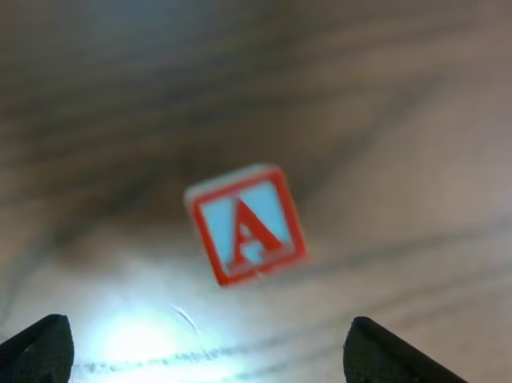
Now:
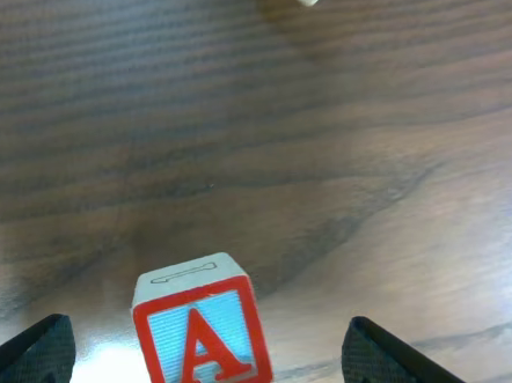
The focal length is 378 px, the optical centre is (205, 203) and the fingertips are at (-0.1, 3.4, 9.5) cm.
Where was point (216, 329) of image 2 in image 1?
[258, 215]
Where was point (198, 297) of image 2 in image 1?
[241, 190]
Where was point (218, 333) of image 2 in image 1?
[260, 218]
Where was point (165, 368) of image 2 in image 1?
[218, 247]
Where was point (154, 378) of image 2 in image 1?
[211, 255]
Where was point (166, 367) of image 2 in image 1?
[219, 246]
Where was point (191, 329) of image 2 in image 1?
[237, 216]
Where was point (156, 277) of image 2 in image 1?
[202, 184]
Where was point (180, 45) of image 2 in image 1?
out of view
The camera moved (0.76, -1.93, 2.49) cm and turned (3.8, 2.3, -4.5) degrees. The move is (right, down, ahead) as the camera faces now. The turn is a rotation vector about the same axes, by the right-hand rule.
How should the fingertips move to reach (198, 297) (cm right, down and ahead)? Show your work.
Same point in image 1: (241, 190)
Lens distortion: small
Corrected for the turn = (241, 190) rotated by (-3.8, -2.3, 4.5) degrees = (226, 217)
Shift in y = 217 - 297 = -80 px
Pixels from centre = 217 - 203 = 14 px
Depth = (focal length * move down - pixels from centre * move ahead) / shift = (378 * (-1.93) - 14 * 2.49) / (-80) = (-729.54 - 34.86) / (-80) = -764.4 / (-80) = 9.6 cm
Right of the camera = (x - centre x) * depth / focal length = (198 - 205) * 9.6 / 378 = -0.2 cm
Down from the camera = (y - centre y) * depth / focal length = (297 - 203) * 9.6 / 378 = 2.4 cm
From the fingertips = (right, down, depth) - fingertips = (-0.2, 2.4, 9.6) - (-0.1, 3.4, 9.5) = (-0.1, -1.0, 0.1) cm
Between the fingers? yes
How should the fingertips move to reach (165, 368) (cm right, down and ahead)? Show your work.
Same point in image 1: (218, 247)
Lens distortion: small
Corrected for the turn = (218, 247) rotated by (-3.8, -2.3, 4.5) degrees = (198, 273)
Shift in y = 273 - 368 = -95 px
Pixels from centre = 273 - 203 = 70 px
Depth = (focal length * move down - pixels from centre * move ahead) / shift = (378 * (-1.93) - 70 * 2.49) / (-95) = (-729.54 - 174.3) / (-95) = -903.84 / (-95) = 9.5 cm
Right of the camera = (x - centre x) * depth / focal length = (165 - 205) * 9.5 / 378 = -1.0 cm
Down from the camera = (y - centre y) * depth / focal length = (368 - 203) * 9.5 / 378 = 4.1 cm
From the fingertips = (right, down, depth) - fingertips = (-1.0, 4.1, 9.5) - (-0.1, 3.4, 9.5) = (-0.9, 0.7, 0.0) cm
Between the fingers? yes
